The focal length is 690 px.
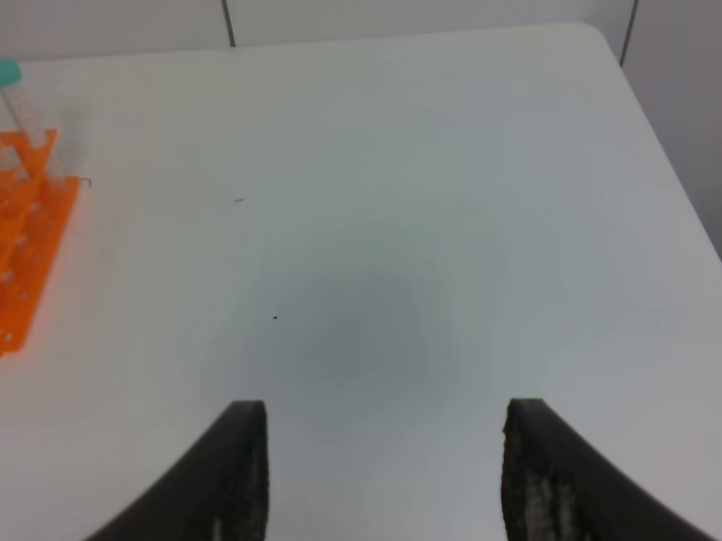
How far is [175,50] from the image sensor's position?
2.277ft

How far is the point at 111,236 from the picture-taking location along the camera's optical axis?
519 millimetres

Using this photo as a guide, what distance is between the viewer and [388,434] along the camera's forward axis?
0.401m

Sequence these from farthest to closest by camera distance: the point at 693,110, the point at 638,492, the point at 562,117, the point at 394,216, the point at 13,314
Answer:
the point at 693,110 > the point at 562,117 > the point at 394,216 > the point at 13,314 > the point at 638,492

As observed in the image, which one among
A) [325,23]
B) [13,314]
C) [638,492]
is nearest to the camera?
[638,492]

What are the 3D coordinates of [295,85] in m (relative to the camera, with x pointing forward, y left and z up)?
(0.647, 0.061, 0.173)

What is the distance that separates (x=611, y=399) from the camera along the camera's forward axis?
1.348 feet

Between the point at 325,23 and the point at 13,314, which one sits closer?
the point at 13,314

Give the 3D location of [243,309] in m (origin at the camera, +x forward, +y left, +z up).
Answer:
(0.469, 0.080, -0.026)

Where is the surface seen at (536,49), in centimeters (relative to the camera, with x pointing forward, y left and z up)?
(67.7, -17.1, 21.5)

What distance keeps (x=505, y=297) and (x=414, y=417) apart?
112 mm

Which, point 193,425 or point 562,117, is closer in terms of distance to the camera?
point 193,425

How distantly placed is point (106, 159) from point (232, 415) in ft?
1.715

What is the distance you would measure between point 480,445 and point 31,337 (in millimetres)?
296

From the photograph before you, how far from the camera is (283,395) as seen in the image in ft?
1.386

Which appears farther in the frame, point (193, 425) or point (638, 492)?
point (193, 425)

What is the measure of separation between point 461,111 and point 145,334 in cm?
33.3

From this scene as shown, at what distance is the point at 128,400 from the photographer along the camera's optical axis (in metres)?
0.424

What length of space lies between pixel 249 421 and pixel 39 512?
333 mm

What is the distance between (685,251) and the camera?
1.613 ft

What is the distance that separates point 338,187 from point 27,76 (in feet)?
1.124

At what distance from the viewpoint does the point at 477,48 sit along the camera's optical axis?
2.237ft

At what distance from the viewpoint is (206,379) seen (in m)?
0.433
